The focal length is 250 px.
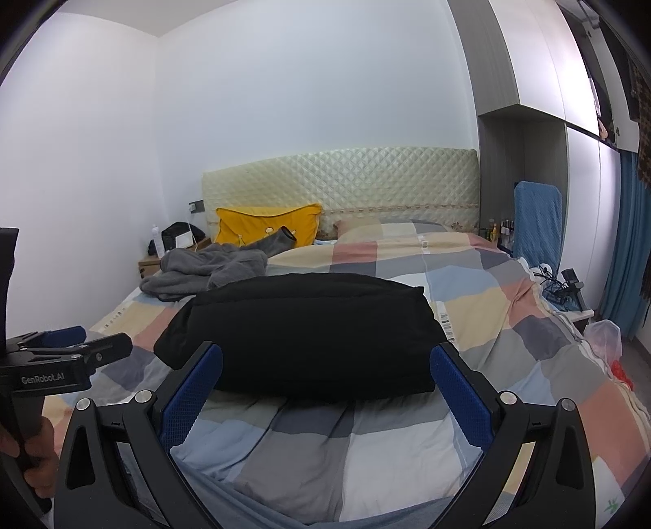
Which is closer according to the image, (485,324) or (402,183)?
(485,324)

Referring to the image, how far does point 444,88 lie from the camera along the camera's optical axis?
3.465 feet

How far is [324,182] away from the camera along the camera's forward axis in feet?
4.30

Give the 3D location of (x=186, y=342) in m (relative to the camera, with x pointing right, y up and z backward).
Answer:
(-0.246, -0.129, -0.393)

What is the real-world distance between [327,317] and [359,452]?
9.07 inches

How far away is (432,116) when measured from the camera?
114.1 centimetres

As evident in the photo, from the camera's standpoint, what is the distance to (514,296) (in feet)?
1.88

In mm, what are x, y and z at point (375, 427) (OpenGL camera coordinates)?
(87, -255, -343)

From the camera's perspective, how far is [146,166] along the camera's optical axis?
134.1 centimetres

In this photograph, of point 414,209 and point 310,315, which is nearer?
point 310,315

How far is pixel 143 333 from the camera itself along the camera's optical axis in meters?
0.62

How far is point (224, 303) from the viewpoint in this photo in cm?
46.1

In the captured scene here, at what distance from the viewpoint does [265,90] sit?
47.72 inches

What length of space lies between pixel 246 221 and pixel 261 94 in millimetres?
813

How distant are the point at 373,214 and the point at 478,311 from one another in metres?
0.88

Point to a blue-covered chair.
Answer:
(537, 220)
